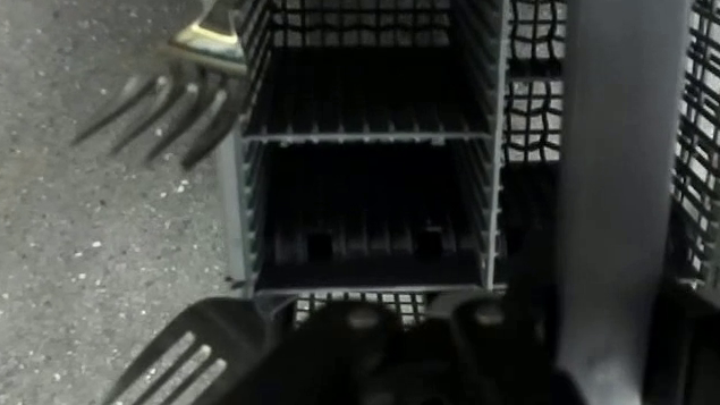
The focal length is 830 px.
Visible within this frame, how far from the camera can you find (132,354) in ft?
1.39

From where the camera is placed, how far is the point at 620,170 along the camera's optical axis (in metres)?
0.14

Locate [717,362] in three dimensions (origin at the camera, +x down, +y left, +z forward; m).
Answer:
(0.025, -0.056, 0.128)

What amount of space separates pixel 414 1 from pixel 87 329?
224 millimetres

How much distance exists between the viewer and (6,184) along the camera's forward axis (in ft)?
1.22

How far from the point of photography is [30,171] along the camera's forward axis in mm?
370

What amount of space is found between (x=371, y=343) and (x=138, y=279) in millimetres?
307

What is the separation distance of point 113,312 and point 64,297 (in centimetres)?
2.4

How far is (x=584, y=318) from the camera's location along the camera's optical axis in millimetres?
142

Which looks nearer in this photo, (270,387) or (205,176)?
(270,387)

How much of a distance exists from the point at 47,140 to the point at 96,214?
4.1 centimetres

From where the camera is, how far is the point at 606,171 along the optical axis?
135 mm

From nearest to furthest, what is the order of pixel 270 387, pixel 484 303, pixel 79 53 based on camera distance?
pixel 270 387 → pixel 484 303 → pixel 79 53

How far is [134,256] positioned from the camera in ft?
1.30

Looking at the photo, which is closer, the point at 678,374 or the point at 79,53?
the point at 678,374

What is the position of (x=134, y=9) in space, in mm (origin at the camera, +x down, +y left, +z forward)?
(-79, 92, 344)

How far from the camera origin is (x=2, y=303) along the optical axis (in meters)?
0.40

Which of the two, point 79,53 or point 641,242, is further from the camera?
point 79,53

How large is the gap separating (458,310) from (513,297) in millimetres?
11

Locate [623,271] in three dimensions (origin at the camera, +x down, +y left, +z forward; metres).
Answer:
(0.012, -0.045, 0.139)

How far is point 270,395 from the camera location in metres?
0.11

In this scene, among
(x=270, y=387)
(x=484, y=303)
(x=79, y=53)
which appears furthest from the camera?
(x=79, y=53)
